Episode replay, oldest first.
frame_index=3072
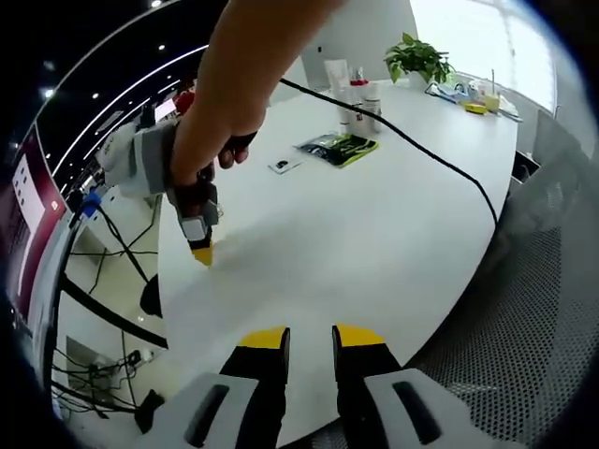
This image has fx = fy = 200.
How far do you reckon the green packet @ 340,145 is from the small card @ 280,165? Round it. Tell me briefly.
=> They're about 5 inches apart.
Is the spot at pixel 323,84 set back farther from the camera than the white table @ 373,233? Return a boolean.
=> true
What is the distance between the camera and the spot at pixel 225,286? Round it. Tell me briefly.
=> The camera is 9 inches from the spot at pixel 225,286.
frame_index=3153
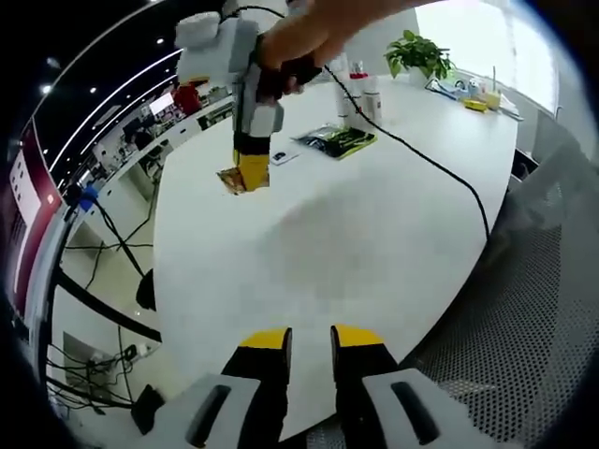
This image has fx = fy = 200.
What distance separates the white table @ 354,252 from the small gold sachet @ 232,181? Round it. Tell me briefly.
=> Just about 6 inches.
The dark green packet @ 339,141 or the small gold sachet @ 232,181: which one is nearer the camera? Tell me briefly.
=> It looks like the small gold sachet is nearer.
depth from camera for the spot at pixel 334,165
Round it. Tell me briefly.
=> It's about 12 inches away.
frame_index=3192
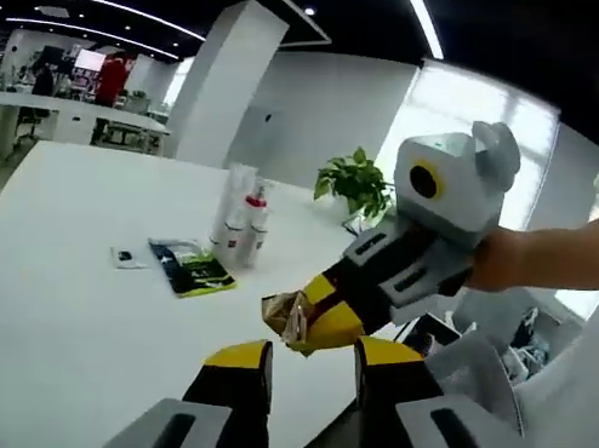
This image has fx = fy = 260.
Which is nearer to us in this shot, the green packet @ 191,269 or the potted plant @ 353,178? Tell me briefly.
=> Pretty sure it's the green packet.
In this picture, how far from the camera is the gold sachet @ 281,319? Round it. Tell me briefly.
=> It's roughly 6 inches from the lens.
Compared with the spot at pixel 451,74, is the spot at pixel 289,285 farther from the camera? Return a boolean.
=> false
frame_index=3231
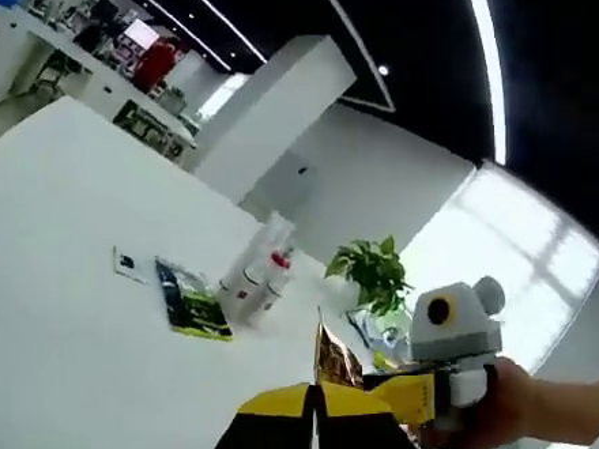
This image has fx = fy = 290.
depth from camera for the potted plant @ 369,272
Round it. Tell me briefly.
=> Close to 47 inches.
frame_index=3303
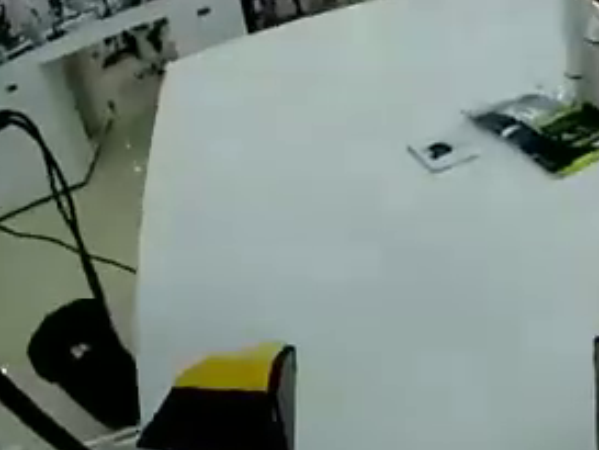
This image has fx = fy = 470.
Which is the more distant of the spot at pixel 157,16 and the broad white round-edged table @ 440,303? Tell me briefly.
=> I'd go with the spot at pixel 157,16.
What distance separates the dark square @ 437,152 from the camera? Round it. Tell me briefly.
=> Depth: 17 inches.
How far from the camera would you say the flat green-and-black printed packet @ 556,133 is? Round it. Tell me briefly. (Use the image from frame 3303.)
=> Depth: 15 inches.
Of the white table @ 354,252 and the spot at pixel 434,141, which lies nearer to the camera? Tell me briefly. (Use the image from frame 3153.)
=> It looks like the white table @ 354,252 is nearer.
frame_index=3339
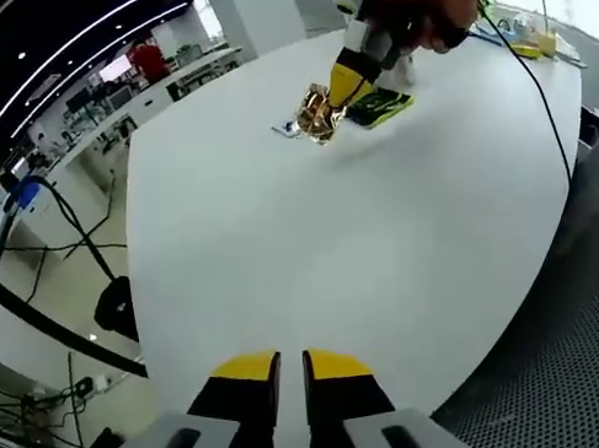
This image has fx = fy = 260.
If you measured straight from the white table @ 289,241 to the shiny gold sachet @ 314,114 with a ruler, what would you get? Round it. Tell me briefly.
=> Estimated: 5 inches.
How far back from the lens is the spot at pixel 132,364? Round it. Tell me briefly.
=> The spot at pixel 132,364 sits about 19 inches away.
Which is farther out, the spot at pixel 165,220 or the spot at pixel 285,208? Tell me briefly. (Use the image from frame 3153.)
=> The spot at pixel 165,220 is the farther one.
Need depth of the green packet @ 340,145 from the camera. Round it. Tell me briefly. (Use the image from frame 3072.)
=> 15 inches, roughly.
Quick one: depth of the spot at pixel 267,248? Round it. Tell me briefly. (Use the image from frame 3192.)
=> Somewhere near 25 inches.
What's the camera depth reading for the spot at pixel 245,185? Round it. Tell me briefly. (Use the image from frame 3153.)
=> Somewhere near 8 inches.
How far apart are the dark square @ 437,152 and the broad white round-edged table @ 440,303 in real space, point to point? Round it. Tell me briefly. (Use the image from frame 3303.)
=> My estimate is 8 inches.
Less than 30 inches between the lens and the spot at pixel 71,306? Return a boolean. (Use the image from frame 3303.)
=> false
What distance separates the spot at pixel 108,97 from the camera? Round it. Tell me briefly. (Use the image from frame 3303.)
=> It's about 139 inches away.
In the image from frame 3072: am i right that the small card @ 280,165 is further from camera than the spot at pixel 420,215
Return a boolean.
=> true
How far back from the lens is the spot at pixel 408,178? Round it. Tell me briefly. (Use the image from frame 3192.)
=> Around 6 inches.
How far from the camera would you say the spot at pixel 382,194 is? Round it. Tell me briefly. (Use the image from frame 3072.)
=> Maybe 10 inches.
